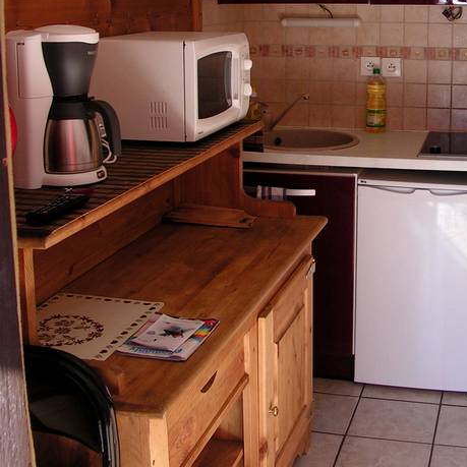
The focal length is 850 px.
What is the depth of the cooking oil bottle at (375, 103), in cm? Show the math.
Edge pixels: (376, 66), (375, 132)
True size ≈ 28.2 cm
Size in pixels = √((376 - 375)² + (132 - 66)²) = 66 px
Distance from the camera = focal length · true size / size in pixels = 850 · 28.2 / 66 = 363.2 cm
